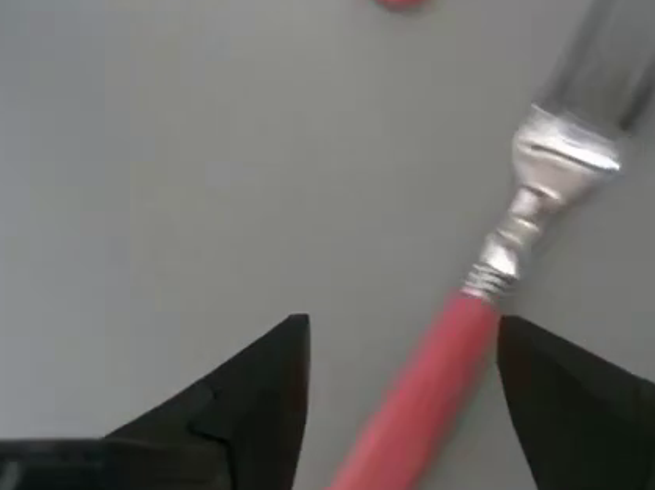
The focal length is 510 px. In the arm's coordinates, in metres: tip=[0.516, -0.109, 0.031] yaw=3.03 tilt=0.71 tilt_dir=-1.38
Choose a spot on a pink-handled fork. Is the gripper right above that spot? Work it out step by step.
Pink-handled fork: pixel (483, 351)
Going straight down, the gripper lands at: (422, 349)
Offset right in the image ≈ 0.015 m
Offset up in the image ≈ -0.001 m
Image right, in the arm's axes = (cos(yaw), sin(yaw)) = (cos(3.03), sin(3.03)) = (-0.994, 0.111)
Image up, in the arm's axes = (-sin(yaw), cos(yaw)) = (-0.111, -0.994)
Move = offset right × image right + offset up × image up = 0.015 × (-0.994, 0.111) + (-0.001) × (-0.111, -0.994) = (-0.015, 0.003) m
New position = tip + move = (0.516, -0.109) + (-0.015, 0.003) = (0.501, -0.106) m
Distance to move = √((-0.015)² + 0.003²) = 0.015 m
Lined up (within 0.02 m)? 0.015 < 0.02, so yes
